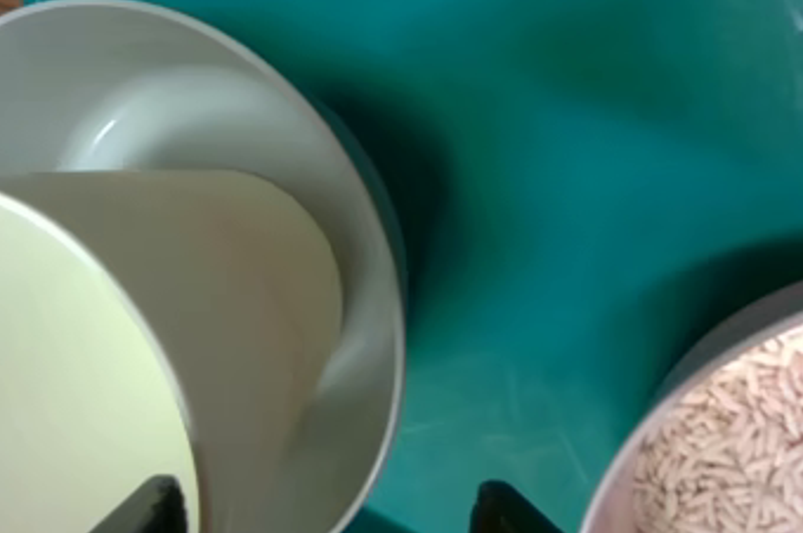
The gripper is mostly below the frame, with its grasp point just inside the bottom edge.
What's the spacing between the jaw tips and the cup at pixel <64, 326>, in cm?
It's 7.0 centimeters.
